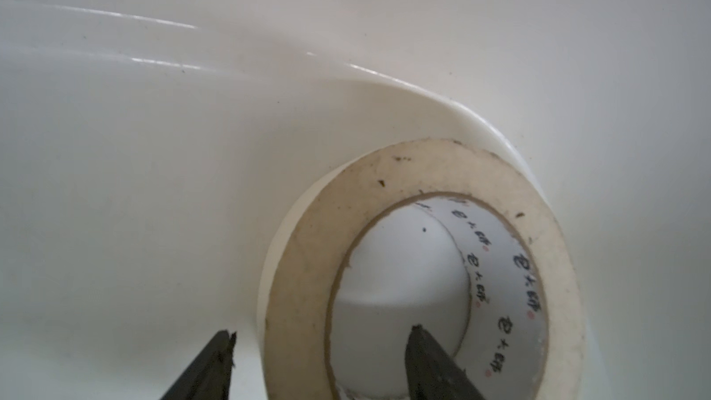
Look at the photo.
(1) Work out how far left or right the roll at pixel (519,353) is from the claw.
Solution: right: 69 mm
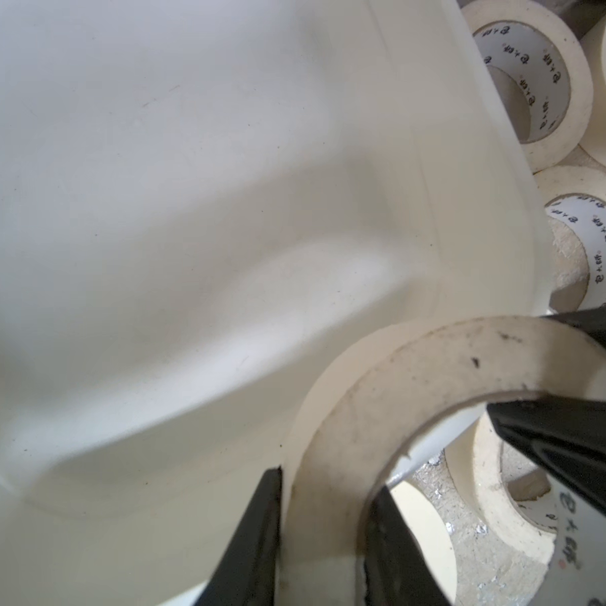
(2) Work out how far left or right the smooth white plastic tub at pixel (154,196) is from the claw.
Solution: left: 112 mm
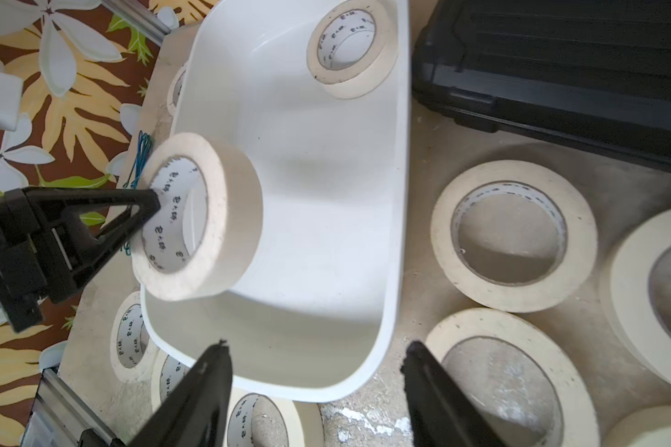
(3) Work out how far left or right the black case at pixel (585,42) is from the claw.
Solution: right: 194 mm
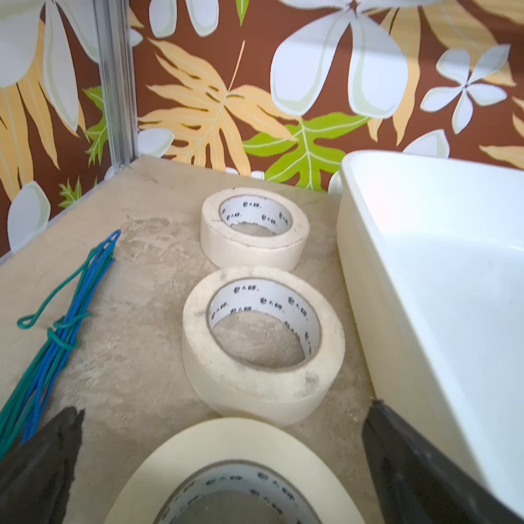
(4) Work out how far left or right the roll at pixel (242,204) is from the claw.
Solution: right: 16 mm
